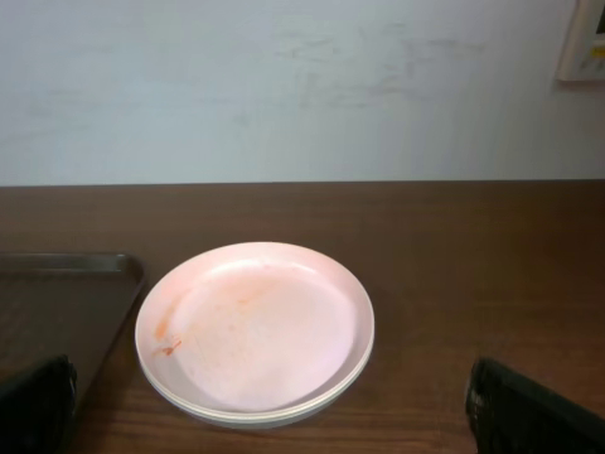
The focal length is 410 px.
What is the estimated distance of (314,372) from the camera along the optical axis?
0.301 m

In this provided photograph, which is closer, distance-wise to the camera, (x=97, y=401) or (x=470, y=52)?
(x=97, y=401)

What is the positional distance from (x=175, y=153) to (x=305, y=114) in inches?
7.91

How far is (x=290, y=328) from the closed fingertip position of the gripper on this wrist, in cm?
24.9

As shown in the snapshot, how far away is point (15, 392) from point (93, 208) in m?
0.538

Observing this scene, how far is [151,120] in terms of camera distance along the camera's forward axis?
0.575m

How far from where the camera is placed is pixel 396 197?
0.575 m

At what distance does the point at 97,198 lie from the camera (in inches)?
22.73

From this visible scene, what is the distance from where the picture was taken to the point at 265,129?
0.584 m

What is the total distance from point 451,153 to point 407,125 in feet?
0.259

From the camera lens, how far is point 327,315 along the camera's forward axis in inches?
13.83

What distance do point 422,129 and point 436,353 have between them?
35.8 cm

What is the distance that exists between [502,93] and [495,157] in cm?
8.9

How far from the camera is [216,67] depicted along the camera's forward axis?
1.775 feet

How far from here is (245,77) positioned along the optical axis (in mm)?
548

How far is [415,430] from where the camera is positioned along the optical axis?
26.9cm

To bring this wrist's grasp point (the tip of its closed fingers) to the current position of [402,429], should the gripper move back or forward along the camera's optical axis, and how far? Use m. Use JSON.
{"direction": "forward", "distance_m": 0.175}

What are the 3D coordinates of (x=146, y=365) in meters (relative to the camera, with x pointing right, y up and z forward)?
(-0.111, -0.098, 0.282)

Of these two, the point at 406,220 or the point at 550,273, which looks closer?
the point at 550,273

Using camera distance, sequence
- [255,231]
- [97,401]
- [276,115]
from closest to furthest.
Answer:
[97,401] → [255,231] → [276,115]

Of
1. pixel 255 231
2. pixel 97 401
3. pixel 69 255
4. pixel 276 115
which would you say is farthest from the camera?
pixel 276 115

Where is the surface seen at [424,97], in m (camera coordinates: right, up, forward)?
(0.163, 0.175, 0.567)

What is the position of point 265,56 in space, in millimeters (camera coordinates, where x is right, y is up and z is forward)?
(-50, 226, 536)

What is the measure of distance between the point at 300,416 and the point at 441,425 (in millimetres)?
92

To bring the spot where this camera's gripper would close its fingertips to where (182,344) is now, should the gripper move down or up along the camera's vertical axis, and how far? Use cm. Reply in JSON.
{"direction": "down", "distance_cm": 5.9}

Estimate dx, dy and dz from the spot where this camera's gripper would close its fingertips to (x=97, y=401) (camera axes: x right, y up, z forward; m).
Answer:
(-0.138, -0.090, 0.184)

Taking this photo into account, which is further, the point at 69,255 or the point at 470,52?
the point at 470,52
